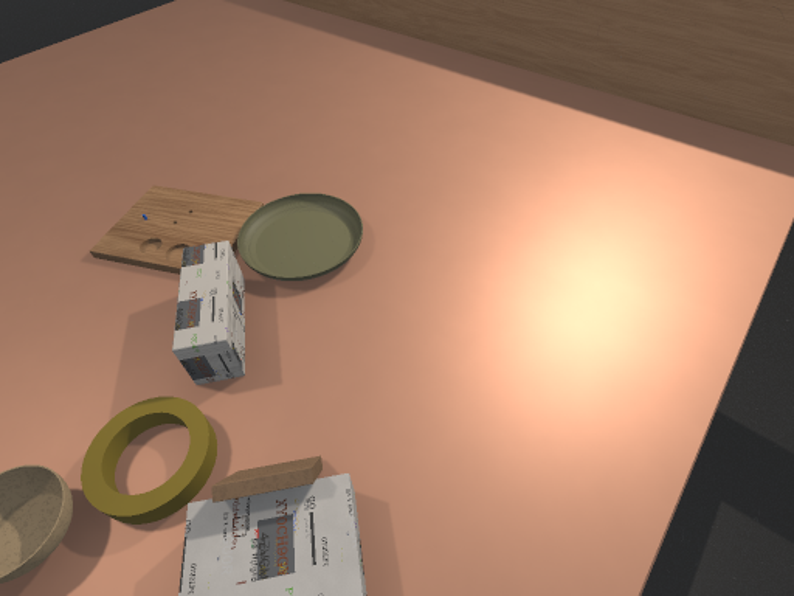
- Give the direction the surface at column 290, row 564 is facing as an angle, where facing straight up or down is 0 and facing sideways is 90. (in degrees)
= 0
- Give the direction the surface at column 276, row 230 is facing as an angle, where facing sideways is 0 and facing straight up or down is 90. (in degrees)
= 89
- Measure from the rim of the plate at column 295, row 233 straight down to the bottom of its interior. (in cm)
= 1.8
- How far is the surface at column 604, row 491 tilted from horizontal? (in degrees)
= 0
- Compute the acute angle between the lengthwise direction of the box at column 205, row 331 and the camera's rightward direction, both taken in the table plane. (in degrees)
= 78
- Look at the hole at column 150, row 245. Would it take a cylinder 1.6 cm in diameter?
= Yes.
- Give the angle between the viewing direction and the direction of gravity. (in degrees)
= 40
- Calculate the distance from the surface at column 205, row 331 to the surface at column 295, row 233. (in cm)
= 22.0
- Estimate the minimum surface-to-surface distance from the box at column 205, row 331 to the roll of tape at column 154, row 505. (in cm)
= 2.7
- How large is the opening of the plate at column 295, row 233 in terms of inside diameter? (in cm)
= 15.8
